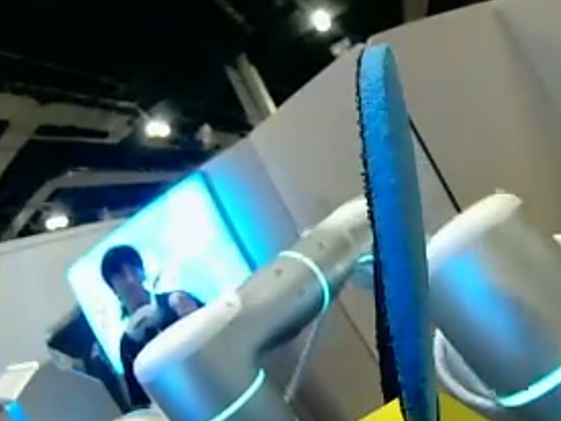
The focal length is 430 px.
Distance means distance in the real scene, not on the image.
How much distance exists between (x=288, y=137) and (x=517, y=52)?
3.816ft

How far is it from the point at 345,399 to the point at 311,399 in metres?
0.188

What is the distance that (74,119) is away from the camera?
4632mm

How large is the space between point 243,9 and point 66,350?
13.189 feet

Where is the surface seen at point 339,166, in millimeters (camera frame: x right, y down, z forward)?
(261, -195, 1902)

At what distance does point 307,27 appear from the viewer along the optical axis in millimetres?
5216

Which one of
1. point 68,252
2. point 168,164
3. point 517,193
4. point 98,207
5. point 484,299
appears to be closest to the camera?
point 484,299

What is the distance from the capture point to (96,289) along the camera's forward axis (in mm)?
2189

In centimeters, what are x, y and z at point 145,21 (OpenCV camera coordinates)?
(-159.1, -197.6, 420.2)

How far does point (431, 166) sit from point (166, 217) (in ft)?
4.256

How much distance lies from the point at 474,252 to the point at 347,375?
2089mm

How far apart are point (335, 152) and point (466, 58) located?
2.349ft

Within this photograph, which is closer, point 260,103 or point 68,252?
point 68,252

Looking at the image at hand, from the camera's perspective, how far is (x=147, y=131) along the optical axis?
5.480 metres

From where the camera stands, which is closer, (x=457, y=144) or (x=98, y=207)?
(x=457, y=144)

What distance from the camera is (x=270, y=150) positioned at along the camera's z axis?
2147mm

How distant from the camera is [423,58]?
1.656 m

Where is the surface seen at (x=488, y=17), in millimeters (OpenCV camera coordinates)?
(907, -940, 1709)

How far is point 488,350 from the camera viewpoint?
0.215 m

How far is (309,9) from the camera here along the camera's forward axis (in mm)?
5178

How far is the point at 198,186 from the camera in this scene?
210.5 cm

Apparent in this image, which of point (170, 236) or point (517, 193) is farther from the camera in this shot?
point (170, 236)

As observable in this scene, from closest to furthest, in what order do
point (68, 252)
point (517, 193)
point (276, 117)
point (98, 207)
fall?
point (517, 193) < point (276, 117) < point (68, 252) < point (98, 207)
